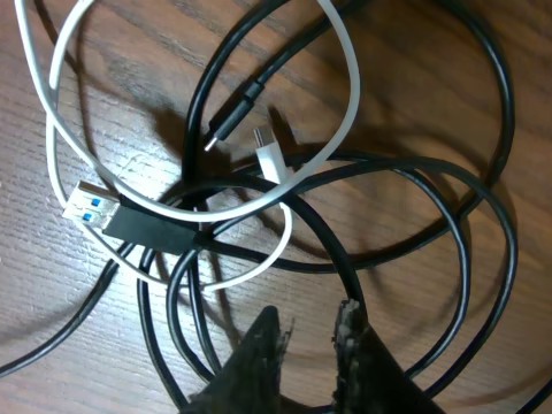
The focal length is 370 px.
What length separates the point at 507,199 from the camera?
0.158 metres

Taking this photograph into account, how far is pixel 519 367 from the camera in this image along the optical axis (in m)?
0.200

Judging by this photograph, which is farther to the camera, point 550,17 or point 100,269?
point 100,269

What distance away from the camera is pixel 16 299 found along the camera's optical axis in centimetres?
17.7

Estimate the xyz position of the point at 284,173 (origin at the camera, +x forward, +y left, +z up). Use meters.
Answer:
(0.142, -0.004, 0.013)

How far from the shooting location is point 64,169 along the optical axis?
5.97 inches

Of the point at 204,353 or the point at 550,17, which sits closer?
the point at 550,17

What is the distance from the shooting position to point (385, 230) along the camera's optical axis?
0.537 feet

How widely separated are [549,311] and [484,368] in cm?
4.7

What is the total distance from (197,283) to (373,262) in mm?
79

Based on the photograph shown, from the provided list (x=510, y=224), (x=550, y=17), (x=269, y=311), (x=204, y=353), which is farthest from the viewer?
(x=204, y=353)

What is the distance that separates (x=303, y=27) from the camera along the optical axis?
5.11 inches

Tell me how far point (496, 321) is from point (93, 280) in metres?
0.194

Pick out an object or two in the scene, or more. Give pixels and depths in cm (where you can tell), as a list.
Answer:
- shorter white cable (270, 159)
- blue-tongued USB plug (91, 205): 13.6 cm
- thin black cables (465, 255)

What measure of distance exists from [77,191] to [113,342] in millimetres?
91

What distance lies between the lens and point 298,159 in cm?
14.8

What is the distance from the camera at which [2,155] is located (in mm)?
149

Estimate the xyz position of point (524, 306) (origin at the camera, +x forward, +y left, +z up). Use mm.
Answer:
(183, -128, -51)
